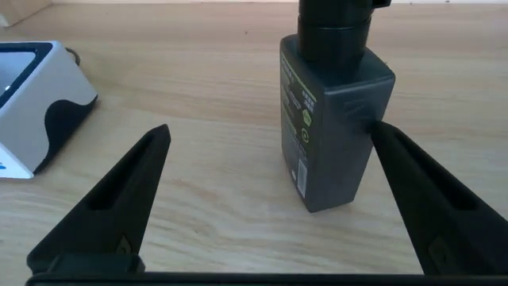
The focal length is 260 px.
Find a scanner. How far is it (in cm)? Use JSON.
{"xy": [36, 103], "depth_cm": 21.0}
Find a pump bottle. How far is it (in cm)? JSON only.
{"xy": [333, 119], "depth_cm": 10.9}
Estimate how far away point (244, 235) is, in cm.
16.6
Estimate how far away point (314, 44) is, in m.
0.106
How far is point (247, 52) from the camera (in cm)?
32.4
